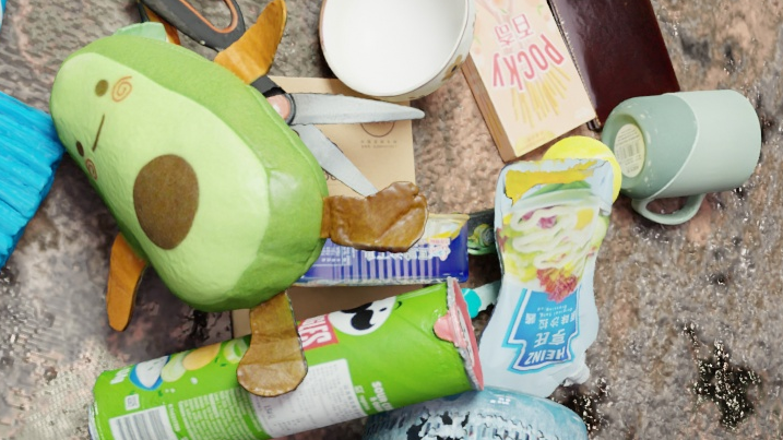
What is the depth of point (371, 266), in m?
0.669
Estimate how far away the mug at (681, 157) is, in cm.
82.0
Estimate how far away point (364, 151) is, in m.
0.720
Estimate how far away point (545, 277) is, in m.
0.733
